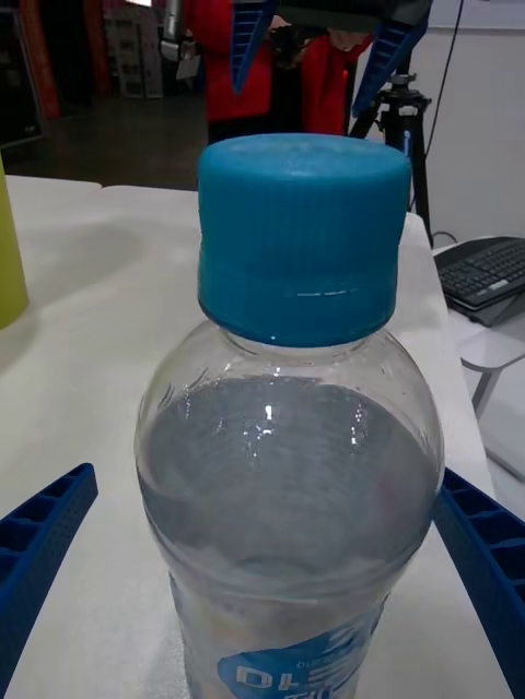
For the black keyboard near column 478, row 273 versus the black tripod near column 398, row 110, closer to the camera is the black keyboard.
